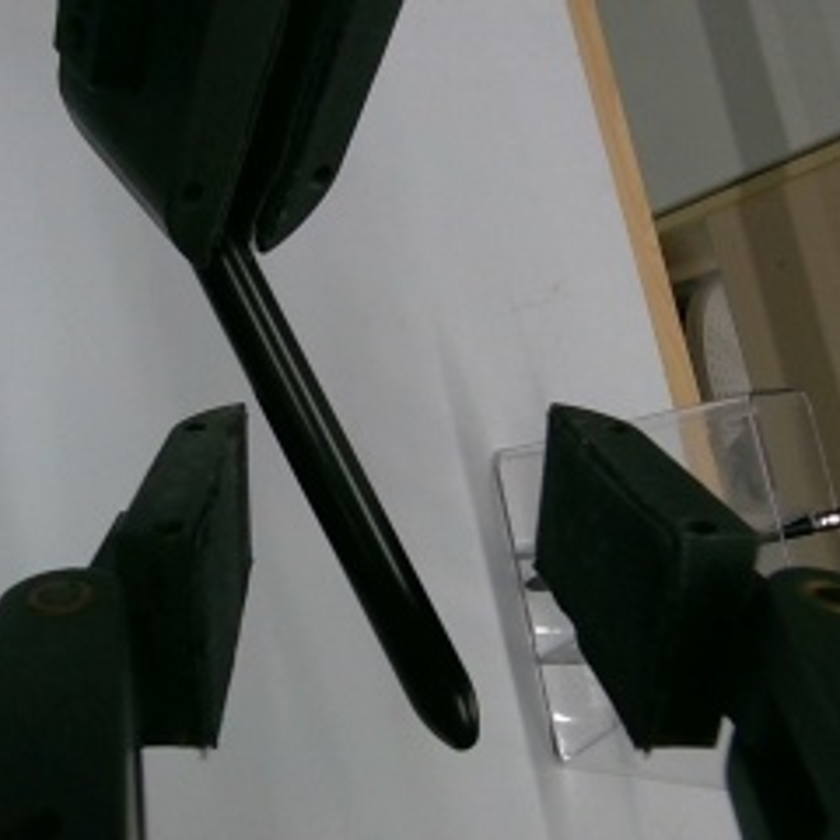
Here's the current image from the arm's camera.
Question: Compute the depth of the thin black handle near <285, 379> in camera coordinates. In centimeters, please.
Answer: 9.0 cm

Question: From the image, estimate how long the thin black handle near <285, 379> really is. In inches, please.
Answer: 2.5 in

